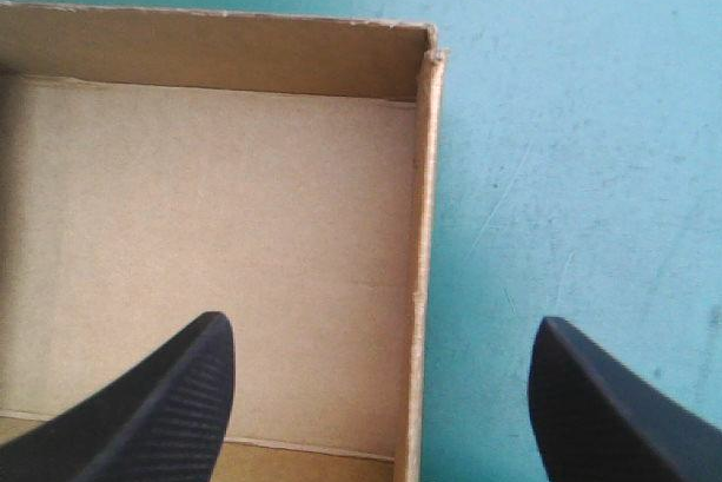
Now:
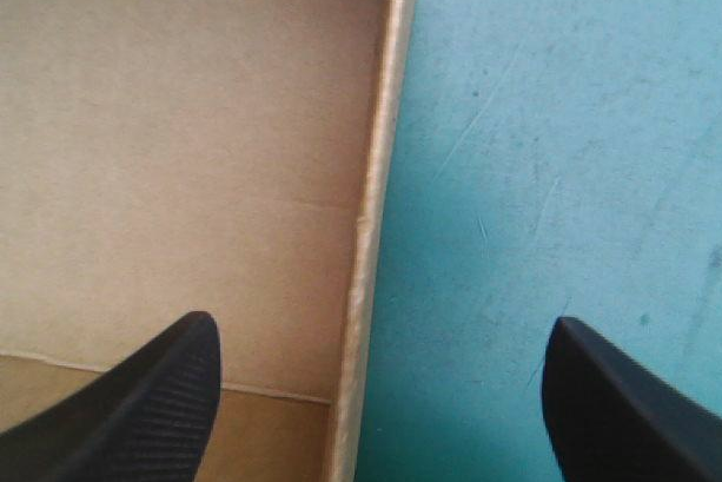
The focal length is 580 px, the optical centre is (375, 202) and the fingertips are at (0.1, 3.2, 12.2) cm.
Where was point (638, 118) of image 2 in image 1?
[635, 199]
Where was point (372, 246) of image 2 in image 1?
[424, 314]
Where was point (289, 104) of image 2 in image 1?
[340, 203]
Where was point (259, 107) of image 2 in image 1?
[316, 207]
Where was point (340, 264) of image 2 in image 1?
[392, 335]
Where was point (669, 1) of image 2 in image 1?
[652, 101]
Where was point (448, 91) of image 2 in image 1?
[472, 184]
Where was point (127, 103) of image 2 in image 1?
[209, 209]
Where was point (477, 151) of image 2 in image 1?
[500, 233]
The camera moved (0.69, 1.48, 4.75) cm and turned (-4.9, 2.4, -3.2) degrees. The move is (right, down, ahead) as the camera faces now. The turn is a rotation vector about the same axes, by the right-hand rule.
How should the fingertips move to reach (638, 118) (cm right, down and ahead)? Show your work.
In image 1: (635, 199)
Lens distortion: small
With the camera's turn undone = (635, 199) rotated by (4.9, -2.4, 3.2) degrees = (608, 163)
Disparity in y = 163 - 118 = 45 px
Pixels from centre = 163 - 202 = -39 px
Depth = (focal length * move down - pixels from centre * move ahead) / disparity = (580 * 1.48 - (-39) * 4.75) / 45 = (858.4 - (-185.25)) / 45 = 1043.65 / 45 = 23.2 cm
Right of the camera = (x - centre x) * depth / focal length = (638 - 375) * 23.2 / 580 = 10.5 cm
Down from the camera = (y - centre y) * depth / focal length = (118 - 202) * 23.2 / 580 = -3.4 cm
From the fingertips = (right, down, depth) - fingertips = (10.5, -3.4, 23.2) - (0.1, 3.2, 12.2) = (10.4, -6.6, 11.0) cm
Between the fingers? no
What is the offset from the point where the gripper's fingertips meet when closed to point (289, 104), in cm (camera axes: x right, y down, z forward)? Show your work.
In image 1: (340, 203)
Lens distortion: small
With the camera's turn undone = (340, 203) rotated by (4.9, -2.4, 3.2) degrees = (317, 151)
Disparity in y = 151 - 104 = 47 px
Pixels from centre = 151 - 202 = -51 px
Depth = (focal length * move down - pixels from centre * move ahead) / disparity = (580 * 1.48 - (-51) * 4.75) / 47 = (858.4 - (-242.25)) / 47 = 1100.65 / 47 = 23.4 cm
Right of the camera = (x - centre x) * depth / focal length = (289 - 375) * 23.4 / 580 = -3.5 cm
Down from the camera = (y - centre y) * depth / focal length = (104 - 202) * 23.4 / 580 = -4.0 cm
From the fingertips = (right, down, depth) - fingertips = (-3.5, -4.0, 23.4) - (0.1, 3.2, 12.2) = (-3.6, -7.2, 11.2) cm
Between the fingers? no
